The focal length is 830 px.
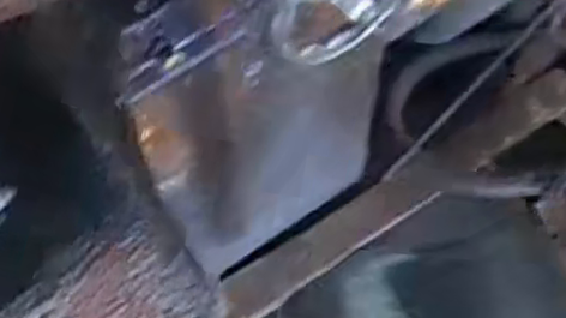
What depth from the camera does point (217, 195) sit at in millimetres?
800

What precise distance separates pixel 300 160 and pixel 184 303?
199 millimetres

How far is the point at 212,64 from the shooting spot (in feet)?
2.036

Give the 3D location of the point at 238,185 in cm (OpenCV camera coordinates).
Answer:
(-4.5, 2.6, 82.2)

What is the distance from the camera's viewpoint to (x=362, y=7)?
21.69 inches

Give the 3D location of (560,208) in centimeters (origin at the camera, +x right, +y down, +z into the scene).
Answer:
(33.4, 5.9, 100.4)

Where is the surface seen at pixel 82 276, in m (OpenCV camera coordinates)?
(-0.186, 0.109, 0.761)

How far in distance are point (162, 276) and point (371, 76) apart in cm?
27.8

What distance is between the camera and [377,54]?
78.8 cm

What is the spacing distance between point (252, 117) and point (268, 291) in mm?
314

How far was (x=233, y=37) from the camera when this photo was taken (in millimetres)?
605

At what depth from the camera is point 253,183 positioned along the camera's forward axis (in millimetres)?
841

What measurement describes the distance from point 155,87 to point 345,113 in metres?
0.306

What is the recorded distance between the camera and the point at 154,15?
53.7cm

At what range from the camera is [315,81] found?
2.487 ft

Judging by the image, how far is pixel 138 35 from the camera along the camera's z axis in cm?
54.4

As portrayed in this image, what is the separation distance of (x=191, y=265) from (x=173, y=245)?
31 millimetres

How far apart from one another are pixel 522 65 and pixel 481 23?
0.077m
